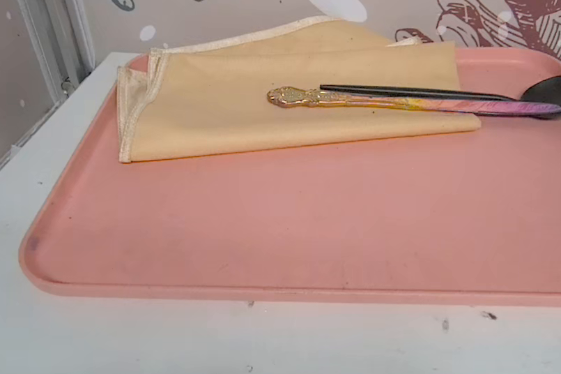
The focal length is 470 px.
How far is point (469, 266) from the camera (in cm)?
25.7
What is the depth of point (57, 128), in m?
0.371
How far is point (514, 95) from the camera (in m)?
0.381
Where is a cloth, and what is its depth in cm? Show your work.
Location: (192, 107)
Endpoints: (117, 100), (455, 68)
Size in the image = √((455 - 117)² + (100 - 68)²) = 340 px
Actual size ≈ 27.5 cm
Depth = focal length × actual size / size in the image = 470 × 27.5 / 340 = 38.0 cm
